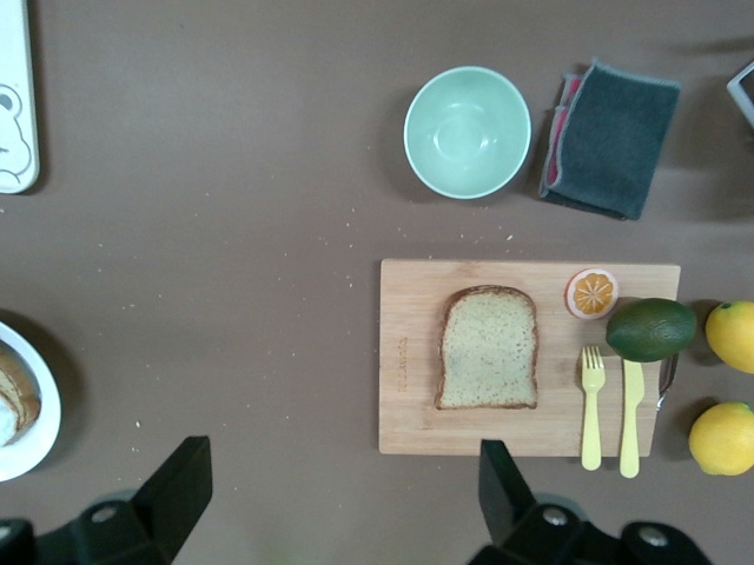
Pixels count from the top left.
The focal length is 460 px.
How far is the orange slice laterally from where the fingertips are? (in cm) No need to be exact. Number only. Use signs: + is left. -25
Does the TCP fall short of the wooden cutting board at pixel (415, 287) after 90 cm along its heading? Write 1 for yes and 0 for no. 0
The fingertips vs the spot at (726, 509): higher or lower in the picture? higher
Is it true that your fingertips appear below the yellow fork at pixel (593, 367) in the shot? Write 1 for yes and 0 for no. 1
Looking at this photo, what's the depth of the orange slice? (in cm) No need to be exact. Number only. 50
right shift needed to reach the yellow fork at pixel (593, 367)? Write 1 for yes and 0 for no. 1
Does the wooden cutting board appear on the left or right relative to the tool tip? right
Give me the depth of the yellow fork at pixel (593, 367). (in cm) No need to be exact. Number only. 51
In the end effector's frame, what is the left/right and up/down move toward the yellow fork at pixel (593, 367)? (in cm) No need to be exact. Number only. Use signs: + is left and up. [-25, -7]
